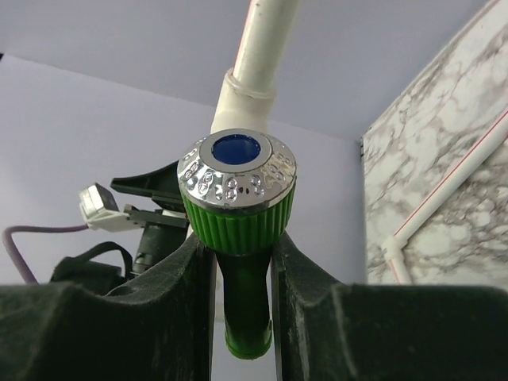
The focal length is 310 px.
Question: So how far away from us is the pipe seen at (494, 136) in this picture? In metres, please.
Answer: 0.424

Question: to reach the pipe seen at (494, 136) do the jaws go right?
Answer: yes

